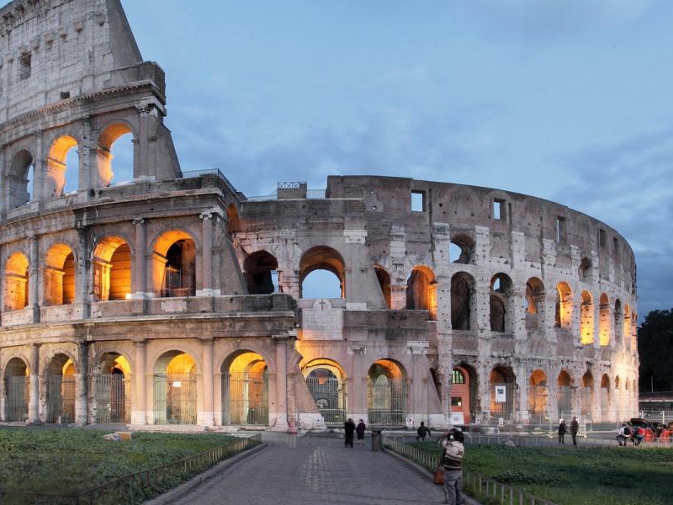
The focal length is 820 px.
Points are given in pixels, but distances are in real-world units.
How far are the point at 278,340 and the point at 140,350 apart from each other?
5.05m

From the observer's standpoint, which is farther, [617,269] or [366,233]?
[617,269]

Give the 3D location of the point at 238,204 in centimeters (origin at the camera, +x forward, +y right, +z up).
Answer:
(3388, -407, 201)

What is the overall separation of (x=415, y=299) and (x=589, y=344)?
10114 millimetres

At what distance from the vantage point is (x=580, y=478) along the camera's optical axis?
17061mm

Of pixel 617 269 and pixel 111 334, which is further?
pixel 617 269

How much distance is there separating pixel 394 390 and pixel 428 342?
2902 mm

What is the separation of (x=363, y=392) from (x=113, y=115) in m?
14.5

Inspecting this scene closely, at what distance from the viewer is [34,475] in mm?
12293

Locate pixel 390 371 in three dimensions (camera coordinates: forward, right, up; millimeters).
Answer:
(36148, 2371, -5223)

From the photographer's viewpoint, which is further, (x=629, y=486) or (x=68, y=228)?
(x=68, y=228)

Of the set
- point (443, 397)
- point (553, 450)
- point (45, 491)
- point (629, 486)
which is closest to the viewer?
point (45, 491)

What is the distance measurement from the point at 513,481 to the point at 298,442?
12274mm

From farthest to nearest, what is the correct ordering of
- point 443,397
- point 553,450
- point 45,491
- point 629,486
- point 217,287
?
point 443,397 > point 217,287 > point 553,450 > point 629,486 > point 45,491

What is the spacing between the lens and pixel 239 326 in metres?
28.4

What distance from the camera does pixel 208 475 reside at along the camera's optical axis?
14.9 metres

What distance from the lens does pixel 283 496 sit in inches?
518

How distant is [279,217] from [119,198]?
279 inches

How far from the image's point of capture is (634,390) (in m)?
49.8

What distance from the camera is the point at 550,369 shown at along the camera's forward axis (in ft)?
130

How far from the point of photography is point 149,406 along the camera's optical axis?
28.7 m

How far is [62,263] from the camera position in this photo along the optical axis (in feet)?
107

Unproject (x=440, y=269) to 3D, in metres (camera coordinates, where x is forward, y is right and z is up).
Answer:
(36.78, 4.61, -0.77)
